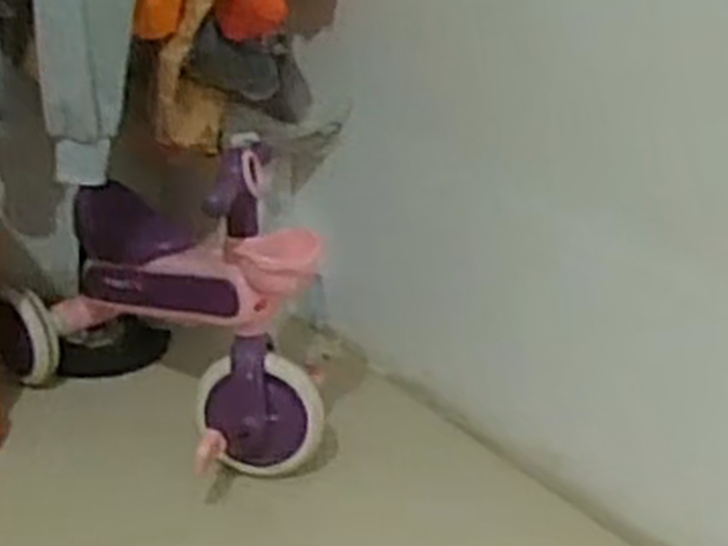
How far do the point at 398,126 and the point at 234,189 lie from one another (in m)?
0.330

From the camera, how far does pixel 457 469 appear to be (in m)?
2.058

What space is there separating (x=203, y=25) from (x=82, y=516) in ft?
2.675

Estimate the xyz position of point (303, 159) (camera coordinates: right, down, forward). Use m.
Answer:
(-0.116, -0.216, 2.138)

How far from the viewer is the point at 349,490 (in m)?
1.964

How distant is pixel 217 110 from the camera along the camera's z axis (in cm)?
202.1

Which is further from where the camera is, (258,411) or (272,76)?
(272,76)

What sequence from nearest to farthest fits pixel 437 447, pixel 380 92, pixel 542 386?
pixel 542 386
pixel 380 92
pixel 437 447

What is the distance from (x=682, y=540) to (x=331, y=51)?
1.021 m

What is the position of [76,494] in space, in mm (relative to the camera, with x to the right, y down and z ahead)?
(-462, 356, 1791)

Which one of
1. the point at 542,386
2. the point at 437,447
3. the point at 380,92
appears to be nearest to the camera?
the point at 542,386

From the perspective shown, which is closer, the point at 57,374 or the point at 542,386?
the point at 542,386

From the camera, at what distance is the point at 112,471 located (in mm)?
1855

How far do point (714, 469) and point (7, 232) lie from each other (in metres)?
1.484

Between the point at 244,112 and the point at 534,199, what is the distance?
0.724m

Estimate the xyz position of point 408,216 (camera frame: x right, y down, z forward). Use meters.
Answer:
(0.073, -0.094, 1.874)

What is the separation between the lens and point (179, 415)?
202.9 centimetres

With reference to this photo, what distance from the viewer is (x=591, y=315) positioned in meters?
1.539

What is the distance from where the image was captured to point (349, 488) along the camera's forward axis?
1.965 metres

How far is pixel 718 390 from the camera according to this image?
56.48 inches

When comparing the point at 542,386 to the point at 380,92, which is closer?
the point at 542,386

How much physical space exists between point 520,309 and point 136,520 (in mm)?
697

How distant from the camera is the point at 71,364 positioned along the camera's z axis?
2.119 metres
